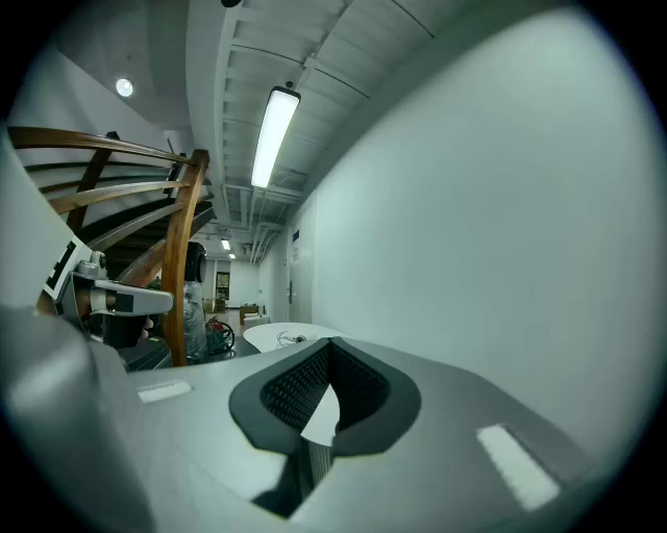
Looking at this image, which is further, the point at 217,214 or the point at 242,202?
the point at 217,214

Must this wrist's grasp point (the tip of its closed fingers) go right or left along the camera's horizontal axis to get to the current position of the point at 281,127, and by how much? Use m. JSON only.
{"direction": "left", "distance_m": 0.361}

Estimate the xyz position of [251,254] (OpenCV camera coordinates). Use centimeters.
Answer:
(-217.7, -23.7, 400.5)

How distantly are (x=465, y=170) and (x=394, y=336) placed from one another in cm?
75.1

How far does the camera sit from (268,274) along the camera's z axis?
3798mm

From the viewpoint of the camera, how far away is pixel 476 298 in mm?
397

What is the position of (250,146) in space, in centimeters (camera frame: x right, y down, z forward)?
(-86.8, -124.8, 134.6)

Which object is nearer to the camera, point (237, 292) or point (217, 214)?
point (217, 214)

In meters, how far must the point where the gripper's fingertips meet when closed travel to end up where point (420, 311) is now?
0.609

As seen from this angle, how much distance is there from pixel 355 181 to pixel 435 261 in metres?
0.757

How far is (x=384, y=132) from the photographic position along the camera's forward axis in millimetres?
768

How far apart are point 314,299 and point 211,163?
71.41 inches

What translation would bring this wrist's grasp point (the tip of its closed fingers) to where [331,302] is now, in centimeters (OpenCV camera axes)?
(0.5, 24.4, 107.0)

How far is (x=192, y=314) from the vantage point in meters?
1.278

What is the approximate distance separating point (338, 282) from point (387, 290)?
44.4 cm

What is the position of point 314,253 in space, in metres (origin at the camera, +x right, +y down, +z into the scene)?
(-0.173, -0.094, 1.507)

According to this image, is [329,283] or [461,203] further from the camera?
[329,283]

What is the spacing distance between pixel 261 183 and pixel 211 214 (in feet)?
4.271

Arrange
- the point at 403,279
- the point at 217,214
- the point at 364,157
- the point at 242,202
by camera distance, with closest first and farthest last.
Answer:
the point at 403,279 < the point at 364,157 < the point at 242,202 < the point at 217,214

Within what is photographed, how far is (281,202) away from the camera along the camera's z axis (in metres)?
2.290

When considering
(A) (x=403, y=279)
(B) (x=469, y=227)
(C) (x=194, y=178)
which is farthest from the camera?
(C) (x=194, y=178)

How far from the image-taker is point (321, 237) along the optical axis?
4.624 ft

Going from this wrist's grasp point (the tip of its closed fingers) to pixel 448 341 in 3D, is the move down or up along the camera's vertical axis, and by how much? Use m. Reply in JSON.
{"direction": "down", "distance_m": 0.228}

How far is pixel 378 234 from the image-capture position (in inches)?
31.83

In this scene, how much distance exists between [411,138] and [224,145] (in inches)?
70.16

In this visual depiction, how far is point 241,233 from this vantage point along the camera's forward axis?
3432 millimetres

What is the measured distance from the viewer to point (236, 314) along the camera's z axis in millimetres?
4255
